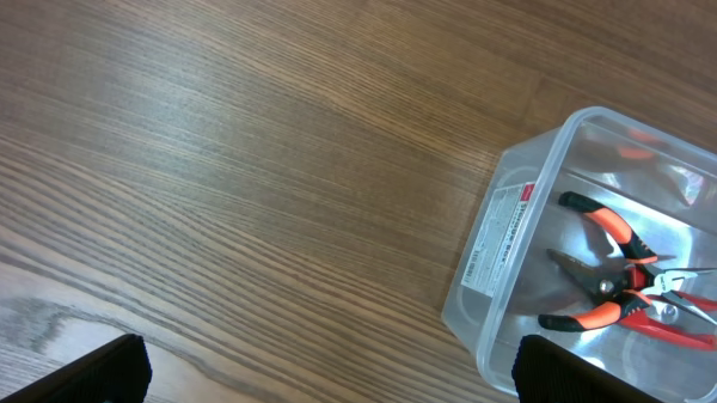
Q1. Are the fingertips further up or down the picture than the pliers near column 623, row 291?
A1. down

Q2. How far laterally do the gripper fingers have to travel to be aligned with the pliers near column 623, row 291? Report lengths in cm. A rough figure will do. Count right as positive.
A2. 24

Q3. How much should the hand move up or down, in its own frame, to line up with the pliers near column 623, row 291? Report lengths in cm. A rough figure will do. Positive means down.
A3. 13

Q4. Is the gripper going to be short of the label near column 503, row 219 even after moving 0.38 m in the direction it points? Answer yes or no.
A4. no

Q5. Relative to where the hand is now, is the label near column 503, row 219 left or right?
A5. right

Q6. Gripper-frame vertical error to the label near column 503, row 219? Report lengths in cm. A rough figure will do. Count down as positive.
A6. 5

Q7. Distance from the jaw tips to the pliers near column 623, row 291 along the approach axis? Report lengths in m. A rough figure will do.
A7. 0.19

